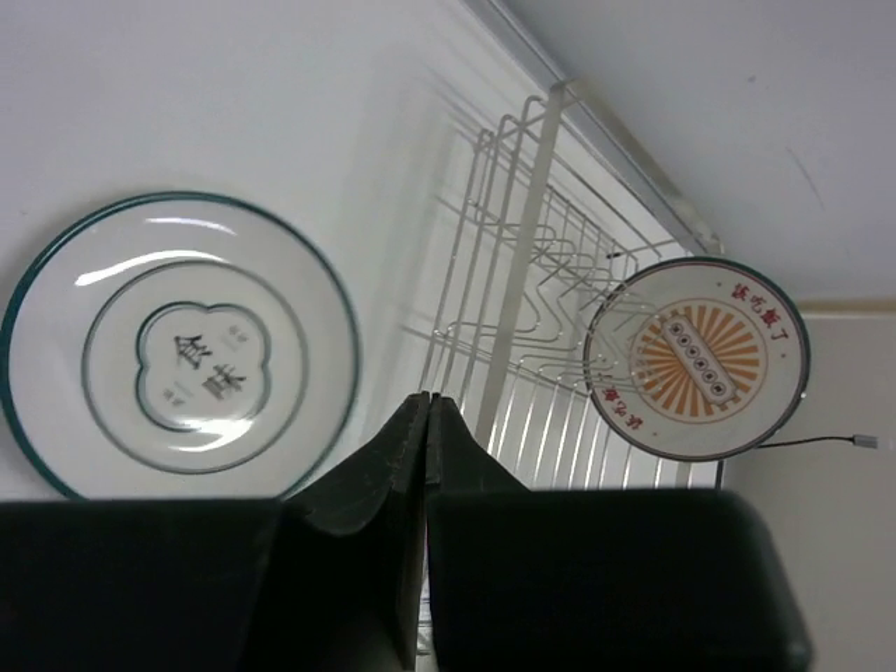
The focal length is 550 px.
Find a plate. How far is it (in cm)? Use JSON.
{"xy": [695, 356], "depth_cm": 52.5}
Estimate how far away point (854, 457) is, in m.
0.945
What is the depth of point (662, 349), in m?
0.541
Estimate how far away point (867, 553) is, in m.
0.894
